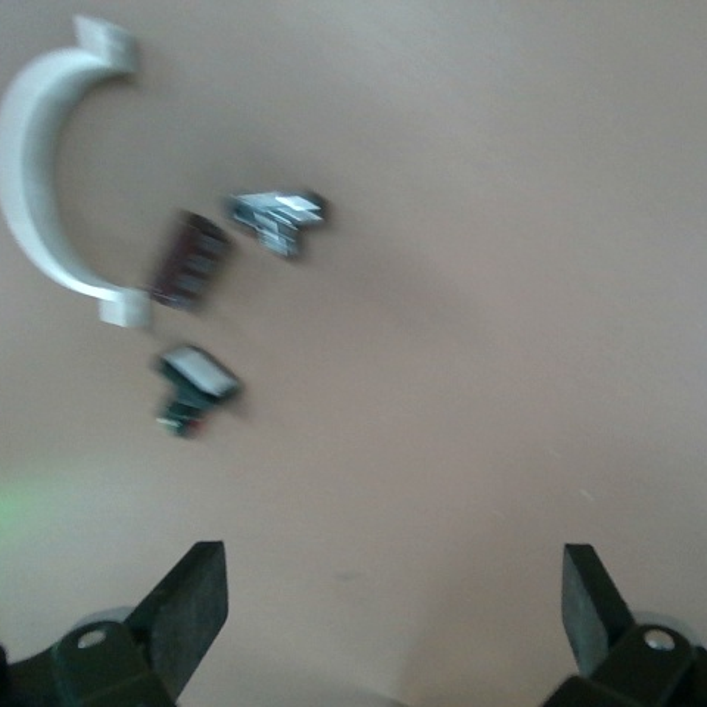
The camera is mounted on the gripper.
10 centimeters forward along the gripper axis — would that still leave it short of the white curved clamp seen at x=53, y=81? Yes or no? Yes
Before grasping the white curved clamp seen at x=53, y=81, what lateral and vertical alignment move is needed? 24.6 centimeters left / 23.1 centimeters up
